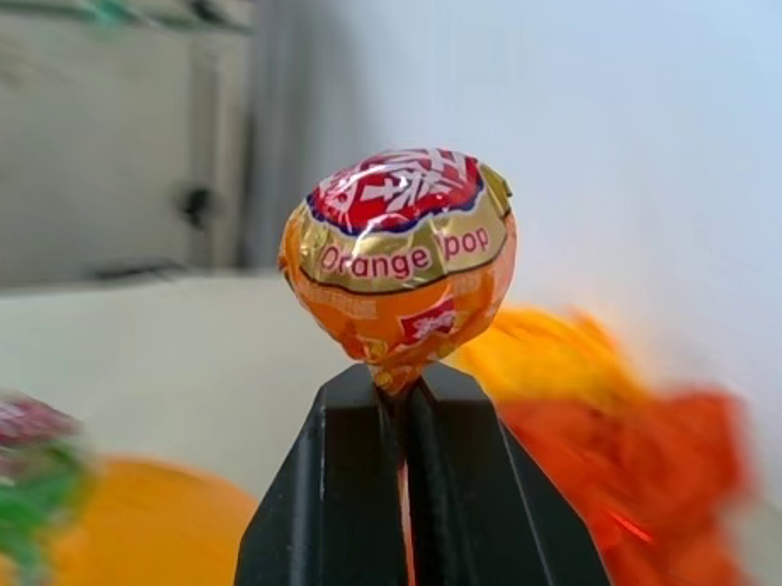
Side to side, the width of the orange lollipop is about 2.9 cm.
